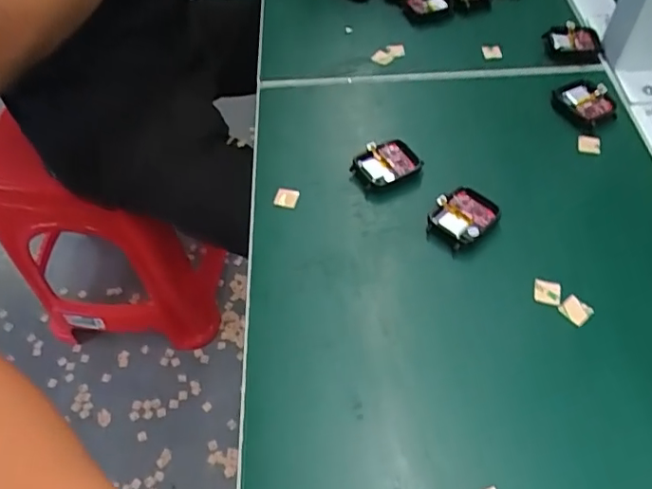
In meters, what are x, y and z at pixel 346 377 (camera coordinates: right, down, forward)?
(0.012, 0.076, 0.308)

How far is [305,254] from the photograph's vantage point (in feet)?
1.170

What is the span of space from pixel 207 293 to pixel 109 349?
0.723 feet

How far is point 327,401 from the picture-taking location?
0.300 metres

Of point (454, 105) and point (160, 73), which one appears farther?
point (160, 73)

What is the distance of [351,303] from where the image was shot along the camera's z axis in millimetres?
335

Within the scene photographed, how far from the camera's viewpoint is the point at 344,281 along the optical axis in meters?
0.344

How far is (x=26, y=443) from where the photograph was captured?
26.4cm

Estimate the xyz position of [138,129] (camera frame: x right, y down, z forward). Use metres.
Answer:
(-0.223, -0.137, 0.665)

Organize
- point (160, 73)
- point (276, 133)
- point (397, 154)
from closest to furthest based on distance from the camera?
1. point (397, 154)
2. point (276, 133)
3. point (160, 73)

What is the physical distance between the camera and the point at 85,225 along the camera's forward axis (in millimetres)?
848

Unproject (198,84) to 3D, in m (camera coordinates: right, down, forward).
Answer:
(-0.191, -0.241, 0.840)

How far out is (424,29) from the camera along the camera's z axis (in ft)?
1.685

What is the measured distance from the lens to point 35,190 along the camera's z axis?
2.636 feet

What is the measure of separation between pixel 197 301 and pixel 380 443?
35.08 inches

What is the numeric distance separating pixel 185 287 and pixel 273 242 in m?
0.768

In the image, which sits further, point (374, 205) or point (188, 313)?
point (188, 313)

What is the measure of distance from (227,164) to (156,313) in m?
0.458

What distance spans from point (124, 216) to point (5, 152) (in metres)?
0.177

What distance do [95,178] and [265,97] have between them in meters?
0.390

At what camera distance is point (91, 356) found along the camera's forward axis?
1.119 meters

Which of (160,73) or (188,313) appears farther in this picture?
(188,313)

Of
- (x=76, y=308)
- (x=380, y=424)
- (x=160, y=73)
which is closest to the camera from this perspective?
(x=380, y=424)
